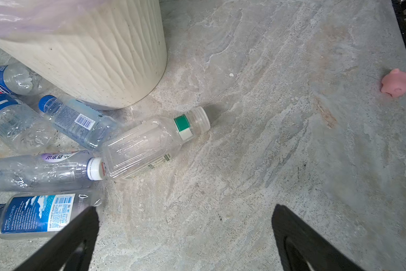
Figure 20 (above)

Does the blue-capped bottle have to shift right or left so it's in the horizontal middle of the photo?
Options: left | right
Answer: right
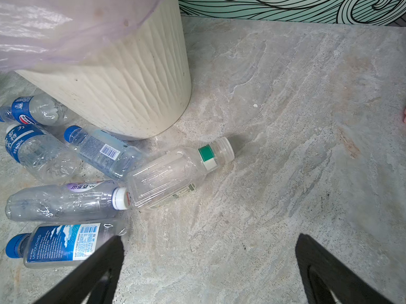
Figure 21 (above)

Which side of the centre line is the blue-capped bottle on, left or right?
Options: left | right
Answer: left
